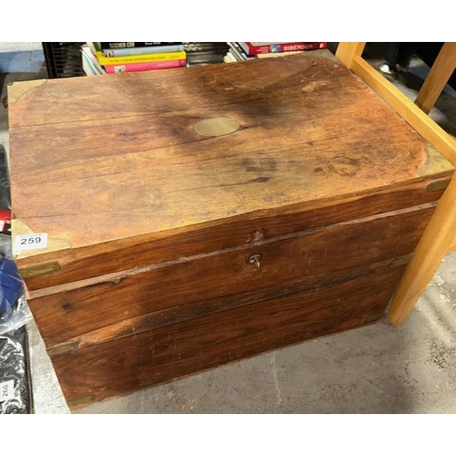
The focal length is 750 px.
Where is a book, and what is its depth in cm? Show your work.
Location: (136, 57)
Edges: (95, 54), (186, 57)
Apparent span = sqrt((186 - 95)**2 + (57 - 54)**2) = 91 px
Physical span ~ 20.6 cm
Distance from the camera = focal length * physical span / apparent span = 750 * 20.6 / 91 = 169.8 cm
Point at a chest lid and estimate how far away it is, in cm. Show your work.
Location: (198, 147)
Edges: (12, 165), (409, 129)
Apparent span = sqrt((409 - 12)**2 + (165 - 129)**2) = 399 px
Physical span ~ 65.4 cm
Distance from the camera = focal length * physical span / apparent span = 750 * 65.4 / 399 = 122.9 cm
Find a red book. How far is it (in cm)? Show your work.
Location: (280, 47)
Edges: (243, 48), (326, 45)
Apparent span = sqrt((326 - 243)**2 + (48 - 45)**2) = 83 px
Physical span ~ 18.6 cm
Distance from the camera = focal length * physical span / apparent span = 750 * 18.6 / 83 = 168.1 cm
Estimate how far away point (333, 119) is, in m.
1.302
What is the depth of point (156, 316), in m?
1.219
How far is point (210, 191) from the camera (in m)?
1.161
